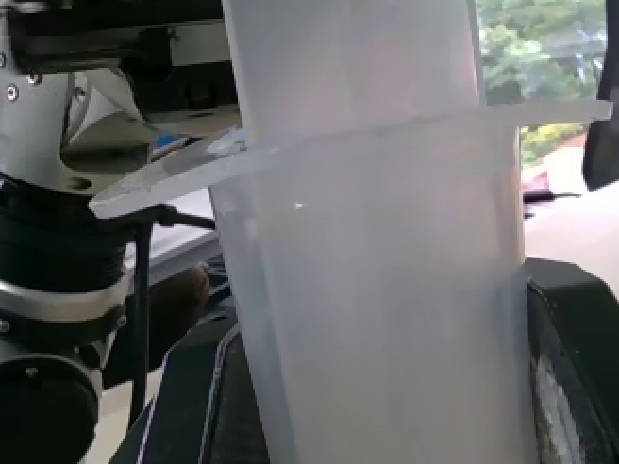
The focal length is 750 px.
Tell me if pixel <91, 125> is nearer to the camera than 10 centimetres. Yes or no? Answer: no
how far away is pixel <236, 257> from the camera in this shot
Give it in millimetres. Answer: 78 millimetres, roughly.
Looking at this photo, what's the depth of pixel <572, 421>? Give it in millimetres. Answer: Depth: 68 millimetres.
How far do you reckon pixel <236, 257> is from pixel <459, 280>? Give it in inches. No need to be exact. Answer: Roughly 1 inch in a straight line.
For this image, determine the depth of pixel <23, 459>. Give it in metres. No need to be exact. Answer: It's about 0.29 metres away.
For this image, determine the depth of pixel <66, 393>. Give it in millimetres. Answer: Pixel <66, 393> sits about 294 millimetres away.
